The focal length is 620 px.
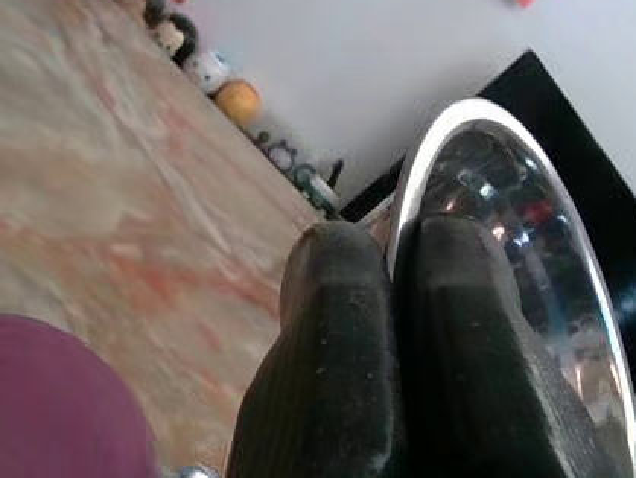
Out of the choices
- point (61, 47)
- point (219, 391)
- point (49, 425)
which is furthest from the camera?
point (61, 47)

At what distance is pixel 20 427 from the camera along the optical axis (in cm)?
25.4

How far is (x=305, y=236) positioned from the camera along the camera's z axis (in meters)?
0.097

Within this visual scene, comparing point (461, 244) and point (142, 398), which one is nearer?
point (461, 244)

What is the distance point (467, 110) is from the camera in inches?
5.39

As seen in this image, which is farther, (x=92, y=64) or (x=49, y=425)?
(x=92, y=64)

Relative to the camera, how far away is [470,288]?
0.246 feet

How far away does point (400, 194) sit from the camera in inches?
4.09

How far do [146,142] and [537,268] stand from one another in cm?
50.5

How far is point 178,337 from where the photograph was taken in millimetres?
422

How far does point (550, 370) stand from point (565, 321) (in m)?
0.142

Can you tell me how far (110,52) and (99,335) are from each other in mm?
478

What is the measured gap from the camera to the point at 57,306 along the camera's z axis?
13.30 inches

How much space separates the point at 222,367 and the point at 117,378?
116 millimetres

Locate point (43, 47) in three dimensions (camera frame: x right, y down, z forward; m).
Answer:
(-0.247, -0.172, 0.565)

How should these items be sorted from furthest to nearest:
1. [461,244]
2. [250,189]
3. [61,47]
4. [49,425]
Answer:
1. [250,189]
2. [61,47]
3. [49,425]
4. [461,244]

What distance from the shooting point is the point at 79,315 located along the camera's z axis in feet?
1.142

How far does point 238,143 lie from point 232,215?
0.291 metres

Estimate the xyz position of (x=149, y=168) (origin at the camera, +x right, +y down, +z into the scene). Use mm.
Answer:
(-156, -66, 584)

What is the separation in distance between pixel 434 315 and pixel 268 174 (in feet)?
3.000

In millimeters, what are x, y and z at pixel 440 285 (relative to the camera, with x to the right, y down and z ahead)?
(15, 6, 78)

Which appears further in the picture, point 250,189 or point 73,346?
point 250,189

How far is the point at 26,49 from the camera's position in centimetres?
53.2
